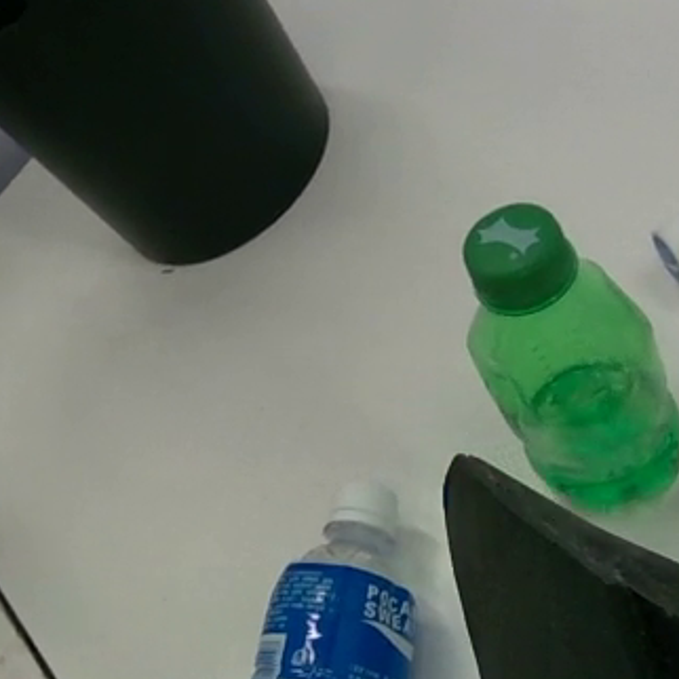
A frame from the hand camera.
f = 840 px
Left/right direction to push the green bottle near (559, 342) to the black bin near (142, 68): left.
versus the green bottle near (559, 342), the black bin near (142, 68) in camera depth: farther
